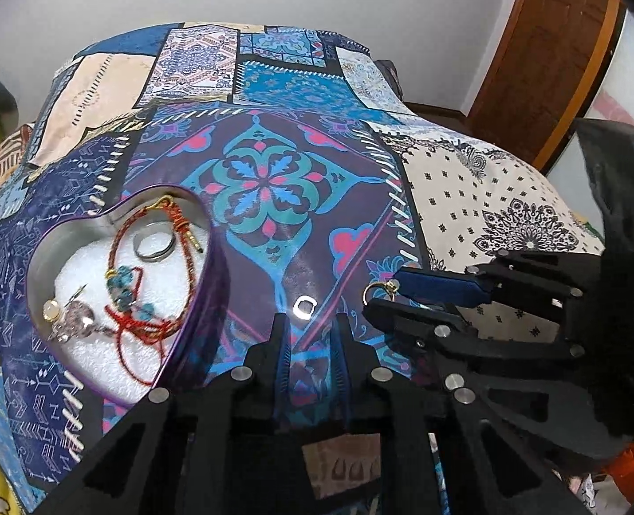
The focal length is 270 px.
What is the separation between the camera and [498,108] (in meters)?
1.40

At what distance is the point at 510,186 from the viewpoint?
0.22 m

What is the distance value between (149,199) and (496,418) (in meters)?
0.16

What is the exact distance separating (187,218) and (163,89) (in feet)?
1.32

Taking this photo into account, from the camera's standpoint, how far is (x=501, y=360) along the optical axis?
80 millimetres

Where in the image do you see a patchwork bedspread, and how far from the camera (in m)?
(261, 181), 0.160 m

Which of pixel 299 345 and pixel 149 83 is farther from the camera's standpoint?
pixel 149 83

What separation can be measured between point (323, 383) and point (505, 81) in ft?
7.02

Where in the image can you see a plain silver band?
(154, 246)

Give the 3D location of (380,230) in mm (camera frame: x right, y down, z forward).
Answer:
(40, -17, 168)

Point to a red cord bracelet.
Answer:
[131,234]

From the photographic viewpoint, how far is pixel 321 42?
0.50 m

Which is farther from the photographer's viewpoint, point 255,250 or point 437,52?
point 437,52

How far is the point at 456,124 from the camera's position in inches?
68.10

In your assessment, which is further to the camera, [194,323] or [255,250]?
[255,250]

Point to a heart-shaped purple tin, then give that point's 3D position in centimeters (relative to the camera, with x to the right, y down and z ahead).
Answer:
(204, 319), at (-4.3, 2.4, 9.6)

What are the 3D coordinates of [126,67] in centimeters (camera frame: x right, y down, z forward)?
(-35.9, -35.8, 32.2)

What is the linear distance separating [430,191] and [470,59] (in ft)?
6.72

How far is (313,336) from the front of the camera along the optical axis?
0.13 metres

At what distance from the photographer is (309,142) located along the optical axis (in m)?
0.18

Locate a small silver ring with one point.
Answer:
(304,308)

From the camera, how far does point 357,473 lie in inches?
3.50
